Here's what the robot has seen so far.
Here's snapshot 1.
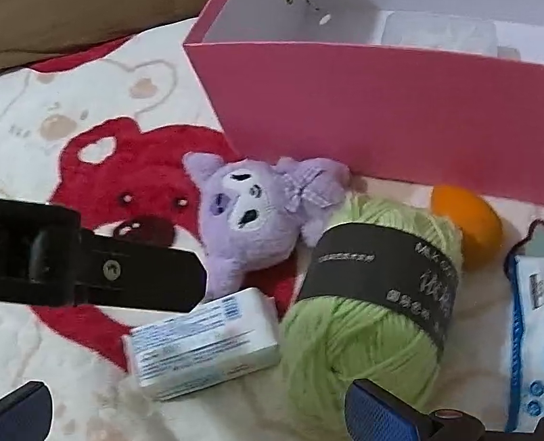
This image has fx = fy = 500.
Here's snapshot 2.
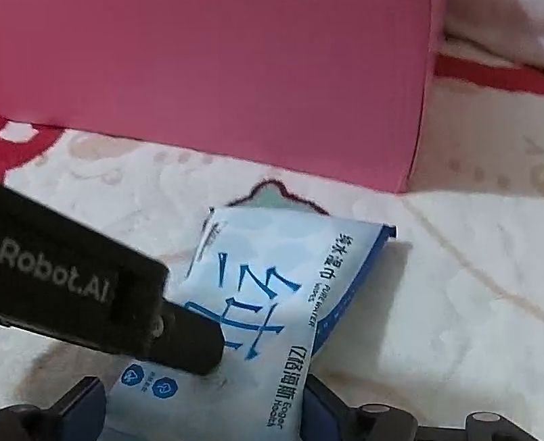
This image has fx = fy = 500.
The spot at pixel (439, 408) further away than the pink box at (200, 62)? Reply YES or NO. NO
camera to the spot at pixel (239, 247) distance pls approx. 19.2 cm
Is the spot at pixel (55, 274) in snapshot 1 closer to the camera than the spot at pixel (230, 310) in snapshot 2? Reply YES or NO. YES
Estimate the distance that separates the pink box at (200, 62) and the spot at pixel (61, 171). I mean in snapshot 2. approx. 10.7 cm
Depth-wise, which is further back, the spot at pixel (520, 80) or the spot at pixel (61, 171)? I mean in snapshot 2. the spot at pixel (520, 80)
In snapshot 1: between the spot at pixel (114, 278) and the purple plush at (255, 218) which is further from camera the purple plush at (255, 218)
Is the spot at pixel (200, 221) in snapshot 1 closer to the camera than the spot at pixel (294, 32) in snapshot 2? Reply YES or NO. NO
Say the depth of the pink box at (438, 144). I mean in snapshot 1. approx. 28.0 cm
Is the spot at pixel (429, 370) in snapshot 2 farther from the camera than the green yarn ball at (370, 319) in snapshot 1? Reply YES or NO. NO
